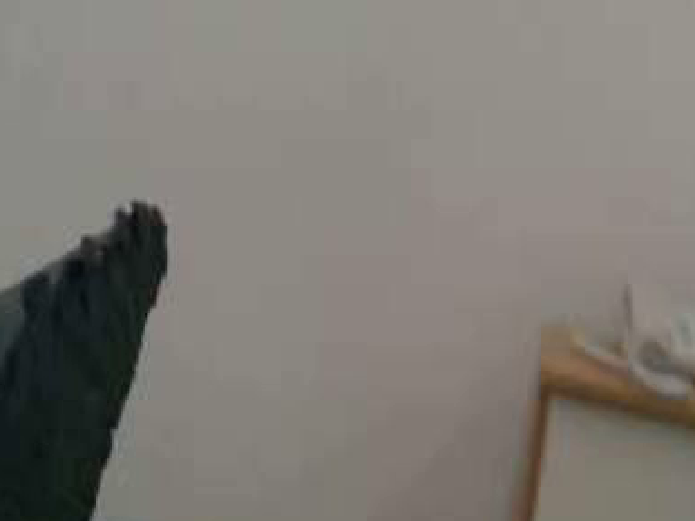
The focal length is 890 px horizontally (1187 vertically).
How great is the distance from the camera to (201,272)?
136.9cm

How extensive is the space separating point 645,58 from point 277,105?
536mm

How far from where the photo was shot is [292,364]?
4.410 ft

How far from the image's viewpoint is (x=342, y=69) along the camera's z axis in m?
1.296

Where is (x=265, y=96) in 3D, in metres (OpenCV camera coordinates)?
(-0.117, -0.183, 1.327)

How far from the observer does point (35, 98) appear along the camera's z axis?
1.417 meters

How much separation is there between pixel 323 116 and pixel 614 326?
48.2 cm

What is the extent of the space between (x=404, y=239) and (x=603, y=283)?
292mm

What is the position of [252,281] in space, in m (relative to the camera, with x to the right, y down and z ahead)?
(-0.137, 0.022, 1.350)

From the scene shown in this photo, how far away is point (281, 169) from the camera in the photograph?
1.328 m

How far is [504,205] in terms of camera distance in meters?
1.252

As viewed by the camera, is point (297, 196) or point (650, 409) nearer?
point (650, 409)

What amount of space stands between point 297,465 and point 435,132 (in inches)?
16.94

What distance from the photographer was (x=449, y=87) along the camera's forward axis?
4.135ft

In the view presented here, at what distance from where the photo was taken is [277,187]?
1331 millimetres

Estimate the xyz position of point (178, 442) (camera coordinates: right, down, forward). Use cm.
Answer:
(-25.3, 20.9, 139.6)

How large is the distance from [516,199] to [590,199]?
0.106 m

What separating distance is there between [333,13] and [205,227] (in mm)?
310

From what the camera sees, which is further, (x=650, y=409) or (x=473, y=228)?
(x=473, y=228)

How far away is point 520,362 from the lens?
1.261m
